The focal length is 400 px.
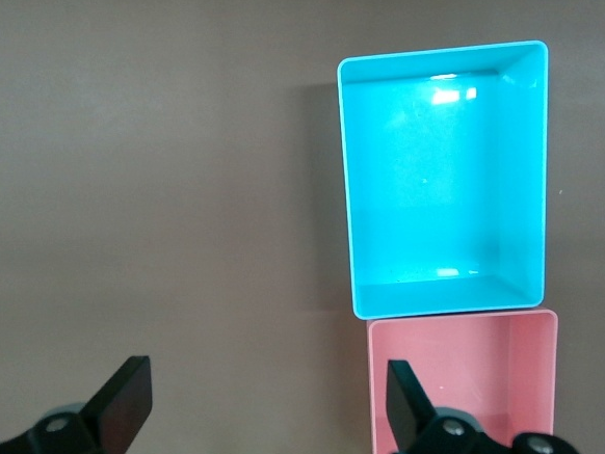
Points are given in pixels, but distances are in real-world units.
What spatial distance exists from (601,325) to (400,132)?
43.0 centimetres

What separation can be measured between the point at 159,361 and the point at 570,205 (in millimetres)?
668

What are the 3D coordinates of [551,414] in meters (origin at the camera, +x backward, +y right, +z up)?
(-0.542, 0.335, -0.251)

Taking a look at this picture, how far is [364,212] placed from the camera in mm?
593

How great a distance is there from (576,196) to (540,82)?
206 millimetres

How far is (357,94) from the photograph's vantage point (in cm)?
56.3

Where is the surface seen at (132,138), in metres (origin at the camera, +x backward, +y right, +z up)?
(-0.580, -0.248, 0.129)

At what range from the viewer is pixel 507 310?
518 millimetres

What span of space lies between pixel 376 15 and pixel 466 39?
128 mm

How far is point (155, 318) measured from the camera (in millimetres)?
628

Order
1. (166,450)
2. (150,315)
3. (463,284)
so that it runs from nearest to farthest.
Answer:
(463,284)
(150,315)
(166,450)

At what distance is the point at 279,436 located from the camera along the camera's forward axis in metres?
0.661

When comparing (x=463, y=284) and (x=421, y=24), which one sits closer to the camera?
(x=421, y=24)

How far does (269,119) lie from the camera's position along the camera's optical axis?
0.571m

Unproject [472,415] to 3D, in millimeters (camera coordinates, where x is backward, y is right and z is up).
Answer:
(-646, 273, -302)

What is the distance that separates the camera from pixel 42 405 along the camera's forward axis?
2.161 ft

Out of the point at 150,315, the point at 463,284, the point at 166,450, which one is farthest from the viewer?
the point at 166,450

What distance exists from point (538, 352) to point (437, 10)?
48.9cm

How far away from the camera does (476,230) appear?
23.38 inches

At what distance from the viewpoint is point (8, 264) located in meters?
0.617

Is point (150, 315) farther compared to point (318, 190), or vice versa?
point (150, 315)

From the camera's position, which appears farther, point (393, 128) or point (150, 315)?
point (150, 315)

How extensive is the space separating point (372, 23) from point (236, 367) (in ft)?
1.803
